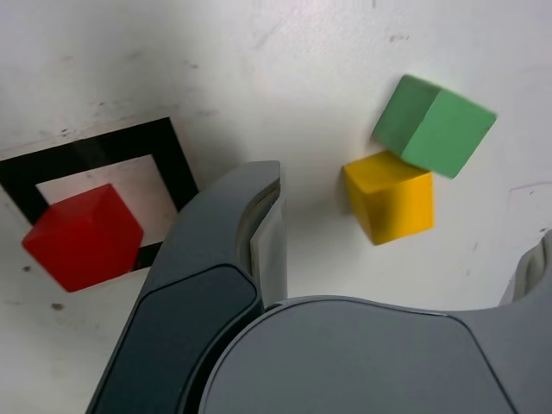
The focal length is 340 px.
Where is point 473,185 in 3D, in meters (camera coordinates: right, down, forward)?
(0.147, -0.017, 0.246)

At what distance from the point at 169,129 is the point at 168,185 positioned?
3.6 cm

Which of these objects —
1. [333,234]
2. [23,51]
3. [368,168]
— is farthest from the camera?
[333,234]

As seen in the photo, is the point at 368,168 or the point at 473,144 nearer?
the point at 473,144

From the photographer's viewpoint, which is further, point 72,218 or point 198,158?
point 198,158

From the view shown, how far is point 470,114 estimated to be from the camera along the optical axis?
6.88 inches

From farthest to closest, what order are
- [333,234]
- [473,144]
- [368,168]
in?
[333,234], [368,168], [473,144]

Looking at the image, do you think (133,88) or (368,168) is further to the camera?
(368,168)

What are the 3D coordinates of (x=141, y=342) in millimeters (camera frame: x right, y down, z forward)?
(-25, 26, 63)

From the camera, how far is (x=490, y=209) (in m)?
0.259

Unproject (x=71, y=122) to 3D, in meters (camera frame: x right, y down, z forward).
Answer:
(-0.110, -0.046, 0.182)

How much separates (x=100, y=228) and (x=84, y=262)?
23mm

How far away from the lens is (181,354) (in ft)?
0.199

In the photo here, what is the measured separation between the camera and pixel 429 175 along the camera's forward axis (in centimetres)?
18.8

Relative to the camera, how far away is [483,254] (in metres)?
0.285

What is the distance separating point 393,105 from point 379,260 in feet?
0.418

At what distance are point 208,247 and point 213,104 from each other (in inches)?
5.05

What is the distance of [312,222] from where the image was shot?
9.53 inches

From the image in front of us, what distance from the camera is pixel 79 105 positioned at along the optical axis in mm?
178

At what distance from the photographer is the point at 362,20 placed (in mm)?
177

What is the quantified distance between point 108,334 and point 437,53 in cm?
30.8

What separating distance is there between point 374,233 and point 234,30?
0.138 m

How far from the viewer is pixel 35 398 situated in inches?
11.78
